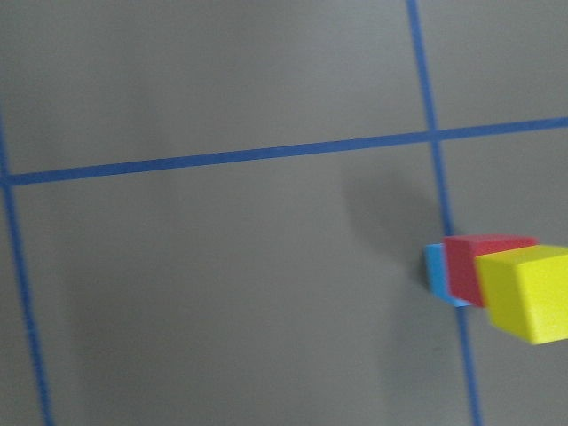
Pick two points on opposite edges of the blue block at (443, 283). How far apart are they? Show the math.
True span ≈ 5.9 cm
Opposite edges: (426, 245), (454, 305)
Span in pixels = √((454 − 426)² + (305 − 245)²) = 66 px
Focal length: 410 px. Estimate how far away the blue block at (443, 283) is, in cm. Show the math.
Distance = focal length × true span / span in pixels = 410 × 5.9 / 66 = 36.7 cm
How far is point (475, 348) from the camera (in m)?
0.394
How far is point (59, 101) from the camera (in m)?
0.389
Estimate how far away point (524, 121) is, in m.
0.396
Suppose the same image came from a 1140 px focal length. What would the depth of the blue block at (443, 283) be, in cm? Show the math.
Distance = focal length × true span / span in pixels = 1140 × 5.9 / 66 = 101.9 cm
